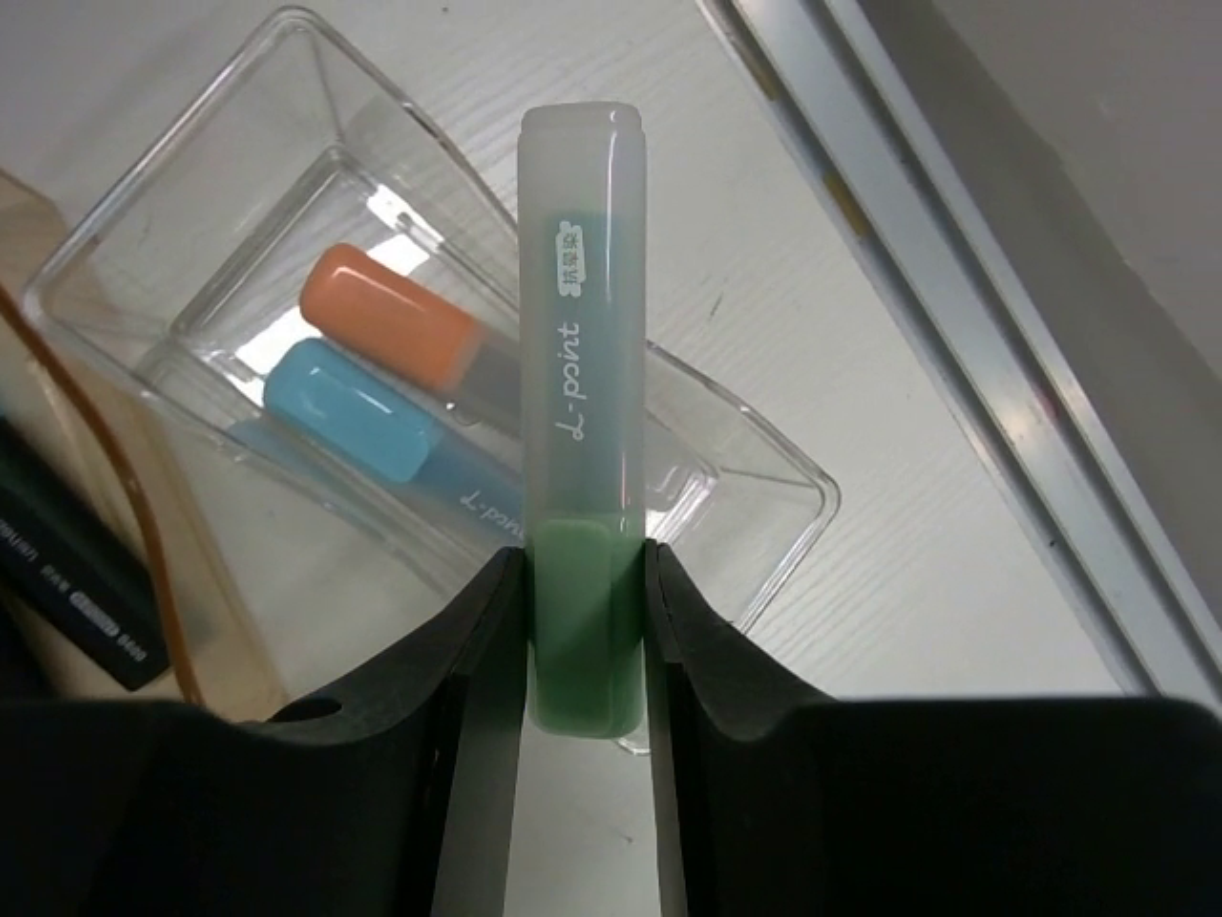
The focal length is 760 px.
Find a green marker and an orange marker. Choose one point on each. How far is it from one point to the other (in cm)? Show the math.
Green marker: at (579, 151), depth ≈ 12.6 cm
Orange marker: at (367, 306), depth ≈ 19.2 cm
Offset across the image ≈ 5.8 cm
Depth offset = 19.2 − 12.6 = 6.6 cm
Total distance = √(offset across the image² + depth offset²) = √(5.8² + 6.6²) = 8.8 cm
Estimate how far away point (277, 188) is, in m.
0.203
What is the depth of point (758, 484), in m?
0.247
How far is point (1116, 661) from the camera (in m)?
0.297
